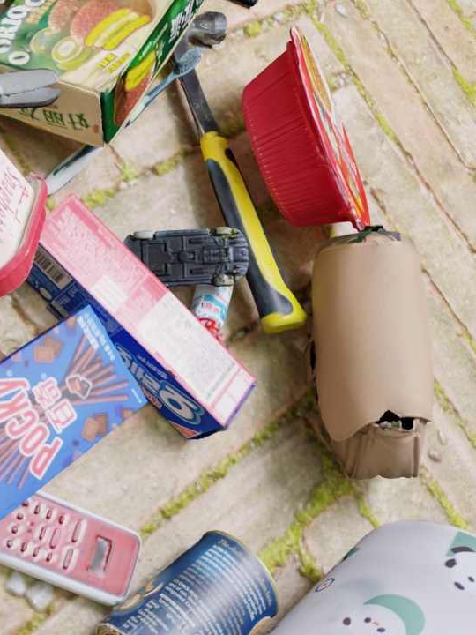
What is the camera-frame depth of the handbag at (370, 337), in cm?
67.1
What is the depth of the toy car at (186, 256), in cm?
65.8
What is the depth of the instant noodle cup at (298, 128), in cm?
71.6
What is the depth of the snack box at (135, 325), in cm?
62.2
